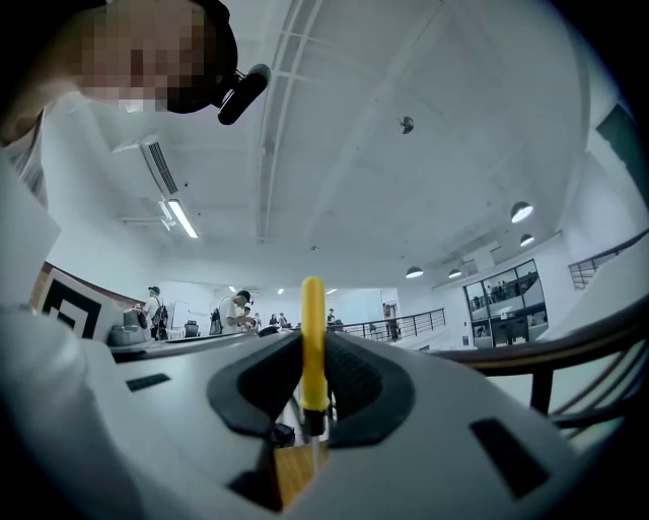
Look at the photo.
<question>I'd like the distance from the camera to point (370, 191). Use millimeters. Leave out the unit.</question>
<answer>2675</answer>
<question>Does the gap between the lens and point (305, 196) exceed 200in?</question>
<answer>no</answer>
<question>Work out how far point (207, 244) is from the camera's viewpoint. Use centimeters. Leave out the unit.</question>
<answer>344.5</answer>
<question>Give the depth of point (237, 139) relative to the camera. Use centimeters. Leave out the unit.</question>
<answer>152.8</answer>
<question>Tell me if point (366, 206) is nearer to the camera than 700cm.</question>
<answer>yes</answer>
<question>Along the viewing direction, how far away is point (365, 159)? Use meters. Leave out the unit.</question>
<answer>2.076</answer>
